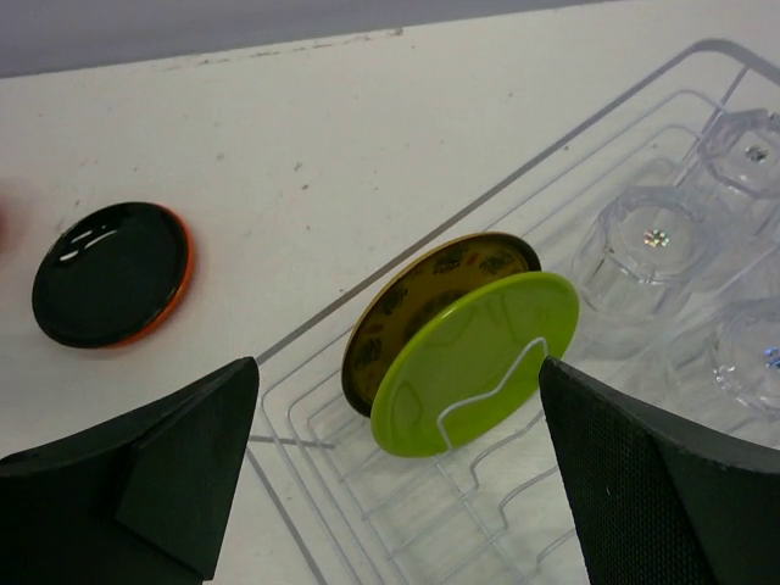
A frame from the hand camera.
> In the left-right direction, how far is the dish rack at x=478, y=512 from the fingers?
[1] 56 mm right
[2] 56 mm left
1
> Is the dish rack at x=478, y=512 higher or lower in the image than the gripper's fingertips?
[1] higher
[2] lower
2
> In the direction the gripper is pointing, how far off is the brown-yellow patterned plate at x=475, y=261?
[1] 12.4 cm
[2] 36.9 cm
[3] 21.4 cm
1
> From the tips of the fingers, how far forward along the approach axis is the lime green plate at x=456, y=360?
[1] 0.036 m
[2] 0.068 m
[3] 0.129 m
2
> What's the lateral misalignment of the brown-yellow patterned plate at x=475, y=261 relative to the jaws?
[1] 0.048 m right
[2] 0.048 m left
1
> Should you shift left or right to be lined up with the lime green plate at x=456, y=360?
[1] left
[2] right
2
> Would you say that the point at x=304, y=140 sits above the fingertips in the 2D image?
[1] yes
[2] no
1
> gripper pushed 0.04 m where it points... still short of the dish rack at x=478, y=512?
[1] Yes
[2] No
2
